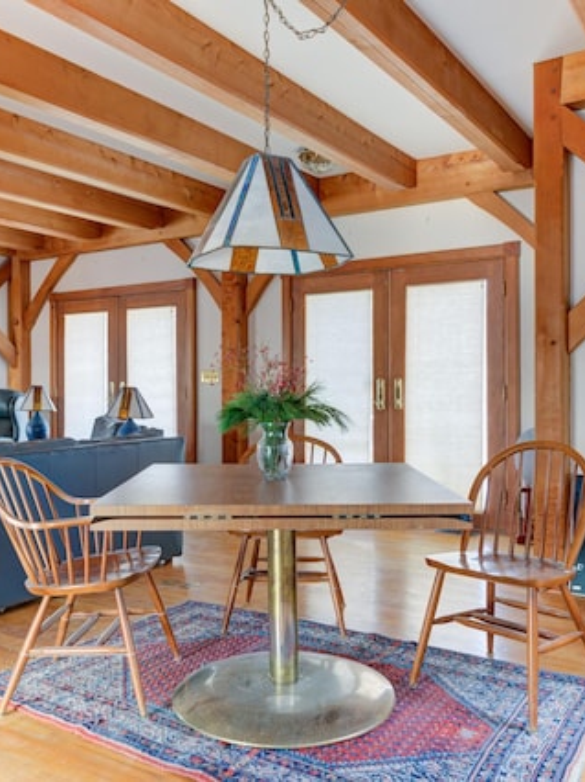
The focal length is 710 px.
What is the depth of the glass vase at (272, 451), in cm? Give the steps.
Endpoints: (274, 422), (274, 480)
Real span: about 22.1 cm
Span in the image = 480 - 422 = 58 px
Distance from the camera = focal length * real span / span in the image = 710 * 22.1 / 58 = 270.5 cm
